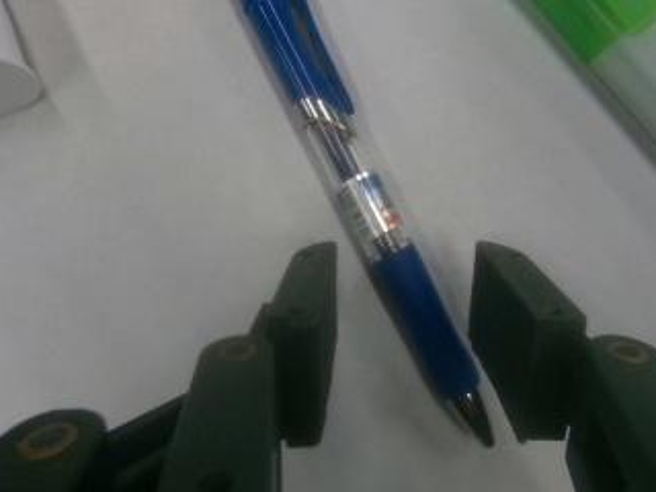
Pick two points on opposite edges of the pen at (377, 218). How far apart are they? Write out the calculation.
Physical size ≈ 1.3 cm
Edge pixels: (350, 231), (395, 210)
Apparent size = √((395 − 350)² + (231 − 210)²) = 50 px
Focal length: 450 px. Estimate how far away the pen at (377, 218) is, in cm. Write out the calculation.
Depth = focal length × physical size / apparent size = 450 × 1.3 / 50 = 11.7 cm
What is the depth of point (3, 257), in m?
0.114
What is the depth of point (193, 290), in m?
0.117
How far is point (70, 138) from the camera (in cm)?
11.6
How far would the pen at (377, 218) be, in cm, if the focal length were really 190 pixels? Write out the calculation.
Depth = focal length × physical size / apparent size = 190 × 1.3 / 50 = 4.9 cm
